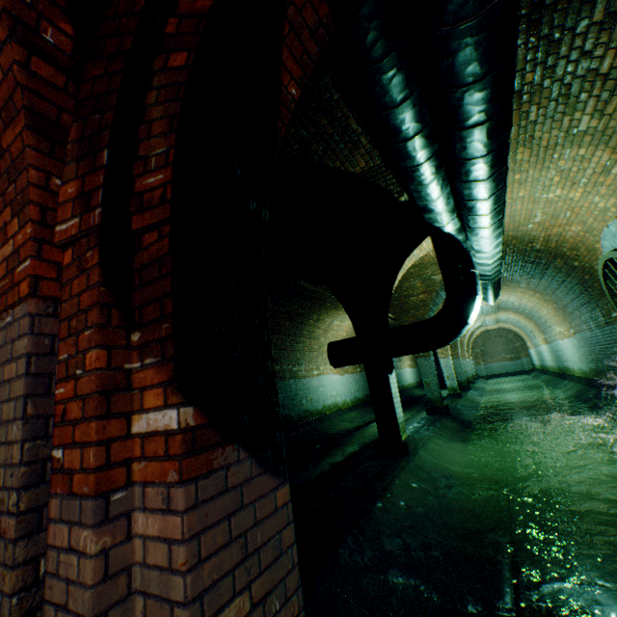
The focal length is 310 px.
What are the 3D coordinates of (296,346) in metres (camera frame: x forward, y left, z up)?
(12.28, 0.48, -1.52)

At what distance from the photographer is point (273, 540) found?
145 centimetres

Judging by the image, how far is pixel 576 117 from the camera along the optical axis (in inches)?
151

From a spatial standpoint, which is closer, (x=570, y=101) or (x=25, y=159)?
(x=25, y=159)

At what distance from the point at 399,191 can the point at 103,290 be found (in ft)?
15.1

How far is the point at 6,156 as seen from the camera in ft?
5.39

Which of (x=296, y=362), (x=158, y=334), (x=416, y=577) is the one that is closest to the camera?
(x=158, y=334)

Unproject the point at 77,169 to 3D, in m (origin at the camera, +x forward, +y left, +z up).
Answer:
(1.56, 1.17, 0.71)

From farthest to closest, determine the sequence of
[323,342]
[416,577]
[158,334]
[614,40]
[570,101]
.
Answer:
[323,342]
[570,101]
[614,40]
[416,577]
[158,334]

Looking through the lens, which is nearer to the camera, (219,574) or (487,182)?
(219,574)

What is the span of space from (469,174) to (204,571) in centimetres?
408

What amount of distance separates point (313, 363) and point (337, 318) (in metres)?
2.26

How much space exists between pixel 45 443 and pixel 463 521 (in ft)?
13.4

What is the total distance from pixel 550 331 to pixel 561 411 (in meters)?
7.66

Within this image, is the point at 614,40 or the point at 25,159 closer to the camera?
the point at 25,159

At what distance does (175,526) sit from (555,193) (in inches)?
283

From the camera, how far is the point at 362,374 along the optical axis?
59.4ft

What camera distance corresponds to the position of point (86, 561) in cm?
110

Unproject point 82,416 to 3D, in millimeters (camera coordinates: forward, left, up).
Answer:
(1258, 922, -442)

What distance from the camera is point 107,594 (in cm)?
110

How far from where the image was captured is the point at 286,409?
11.1 meters

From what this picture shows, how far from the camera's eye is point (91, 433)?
3.96ft

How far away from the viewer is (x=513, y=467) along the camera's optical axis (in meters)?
5.48
